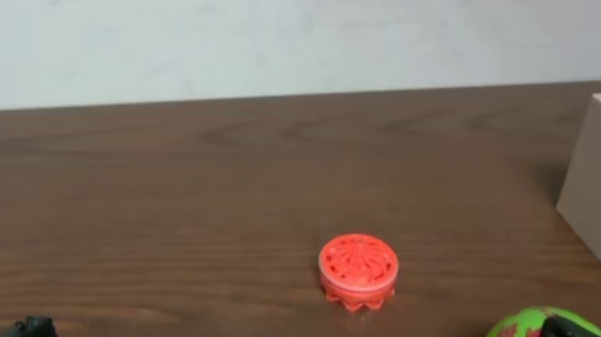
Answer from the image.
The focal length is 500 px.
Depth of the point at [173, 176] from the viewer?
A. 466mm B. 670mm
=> A.
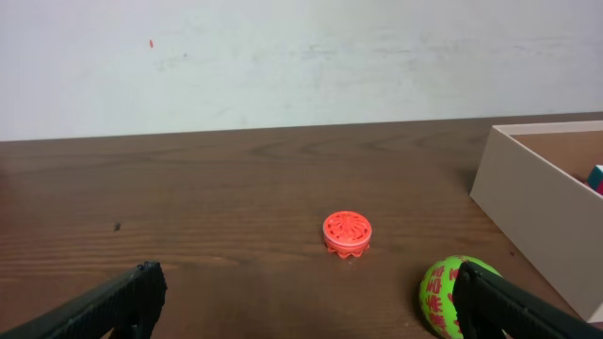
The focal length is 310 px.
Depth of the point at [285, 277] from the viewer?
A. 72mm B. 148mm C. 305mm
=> C.
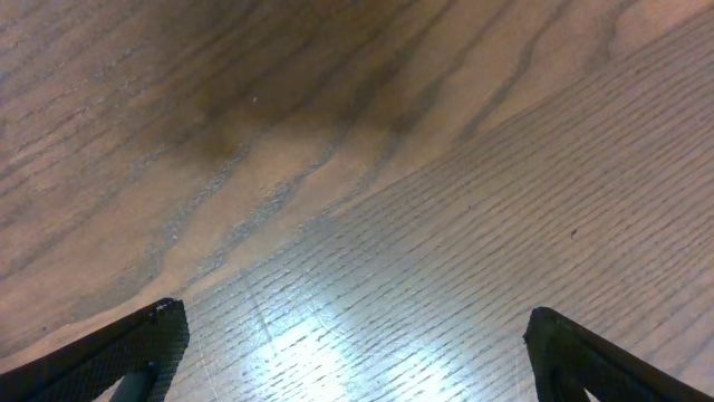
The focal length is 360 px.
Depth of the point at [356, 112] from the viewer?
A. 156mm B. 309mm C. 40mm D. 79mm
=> A.
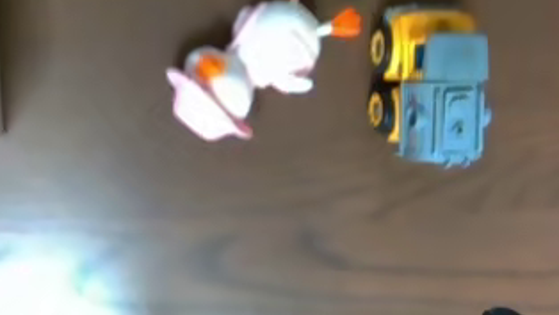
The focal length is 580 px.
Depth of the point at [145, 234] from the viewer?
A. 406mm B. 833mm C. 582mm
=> A.
